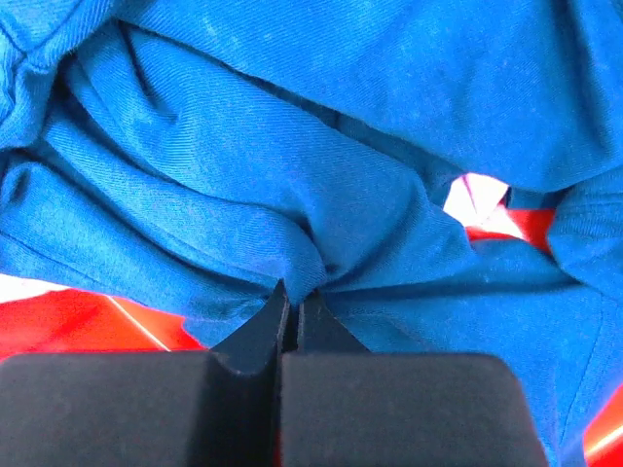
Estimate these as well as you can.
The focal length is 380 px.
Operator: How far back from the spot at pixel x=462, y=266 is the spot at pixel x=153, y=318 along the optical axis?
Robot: about 36 mm
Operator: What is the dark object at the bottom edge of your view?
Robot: My gripper's fingers
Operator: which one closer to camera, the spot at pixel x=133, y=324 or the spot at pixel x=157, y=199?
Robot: the spot at pixel x=157, y=199
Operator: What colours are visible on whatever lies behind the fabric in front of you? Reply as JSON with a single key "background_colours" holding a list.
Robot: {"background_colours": ["red", "white"]}
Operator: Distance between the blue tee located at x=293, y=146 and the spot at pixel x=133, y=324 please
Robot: about 119 mm
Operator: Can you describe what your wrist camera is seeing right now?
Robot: A bunched-up piece of blue fabric fills most of the view, with folds gathering toward the tips of my dark gripper at the bottom. Bright red and white areas show through around and beneath the fabric.
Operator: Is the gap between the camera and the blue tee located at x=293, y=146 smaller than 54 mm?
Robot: no
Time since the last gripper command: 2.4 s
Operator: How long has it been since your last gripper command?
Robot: It has been 2.4 s since my last gripper command.
